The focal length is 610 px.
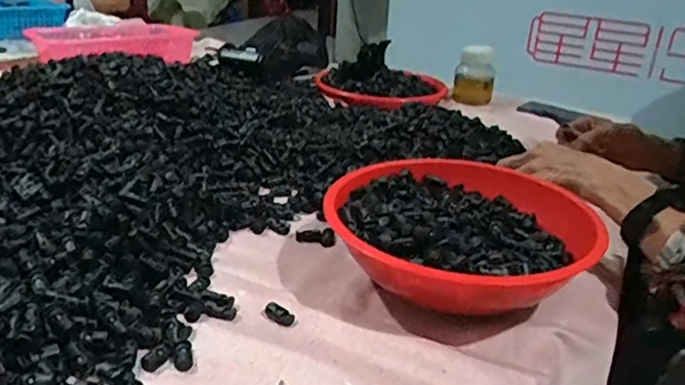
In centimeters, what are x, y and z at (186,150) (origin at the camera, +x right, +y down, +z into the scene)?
(-18.4, -5.0, 72.1)

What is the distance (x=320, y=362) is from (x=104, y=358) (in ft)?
0.524

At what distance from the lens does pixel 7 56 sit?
124.3 centimetres

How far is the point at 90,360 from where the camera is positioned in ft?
1.470

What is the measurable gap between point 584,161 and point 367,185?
9.22 inches

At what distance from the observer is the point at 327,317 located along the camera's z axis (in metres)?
0.514

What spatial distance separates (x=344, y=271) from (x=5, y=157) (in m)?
0.417

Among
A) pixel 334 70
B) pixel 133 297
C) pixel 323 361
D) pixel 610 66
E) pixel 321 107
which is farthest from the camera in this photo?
pixel 610 66

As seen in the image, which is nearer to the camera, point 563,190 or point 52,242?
point 52,242

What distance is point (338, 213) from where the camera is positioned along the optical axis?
0.538 metres

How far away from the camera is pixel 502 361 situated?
47.4 cm

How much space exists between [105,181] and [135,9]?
1172 mm

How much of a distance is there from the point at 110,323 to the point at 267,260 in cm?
16.9

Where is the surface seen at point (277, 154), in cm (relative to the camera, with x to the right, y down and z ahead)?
(-8.5, -4.9, 79.7)

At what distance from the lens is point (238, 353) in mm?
469

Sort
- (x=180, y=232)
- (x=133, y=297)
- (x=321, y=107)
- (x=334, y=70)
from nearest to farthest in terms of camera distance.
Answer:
(x=133, y=297), (x=180, y=232), (x=321, y=107), (x=334, y=70)

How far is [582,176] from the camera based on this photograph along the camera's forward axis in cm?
63.8

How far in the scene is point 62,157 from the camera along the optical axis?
0.670 m

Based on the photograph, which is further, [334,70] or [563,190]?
[334,70]

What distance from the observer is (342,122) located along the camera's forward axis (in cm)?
89.8

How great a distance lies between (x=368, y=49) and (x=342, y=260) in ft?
1.904

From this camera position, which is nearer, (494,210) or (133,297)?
(133,297)

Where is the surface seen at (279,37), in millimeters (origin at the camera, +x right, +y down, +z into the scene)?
(-127, -316, 1239)
